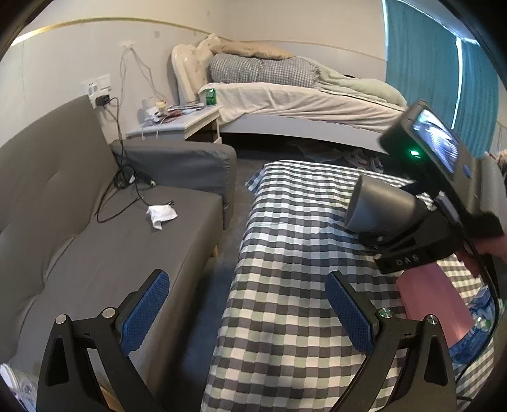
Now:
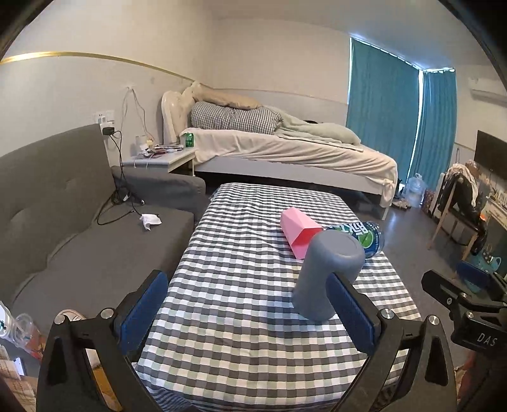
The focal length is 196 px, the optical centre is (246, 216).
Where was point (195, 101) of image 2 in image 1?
[213, 54]
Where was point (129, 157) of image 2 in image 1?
[137, 125]
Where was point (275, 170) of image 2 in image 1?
[318, 131]
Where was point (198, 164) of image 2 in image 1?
[224, 124]
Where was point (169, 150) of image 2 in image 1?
[185, 110]
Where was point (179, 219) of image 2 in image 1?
[203, 206]
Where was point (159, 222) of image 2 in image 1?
[174, 215]
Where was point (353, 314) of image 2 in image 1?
on the gripper
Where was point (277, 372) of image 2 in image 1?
out of view
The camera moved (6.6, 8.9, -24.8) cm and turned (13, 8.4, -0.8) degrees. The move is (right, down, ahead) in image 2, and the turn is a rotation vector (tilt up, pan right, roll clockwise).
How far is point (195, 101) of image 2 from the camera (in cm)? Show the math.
Match in image 1: (213, 54)
Lens distortion: too large to triangulate
Depth ≈ 176.4 cm
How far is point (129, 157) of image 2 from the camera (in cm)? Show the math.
Match in image 1: (137, 125)
Lens distortion: too large to triangulate
Depth ≈ 113.3 cm
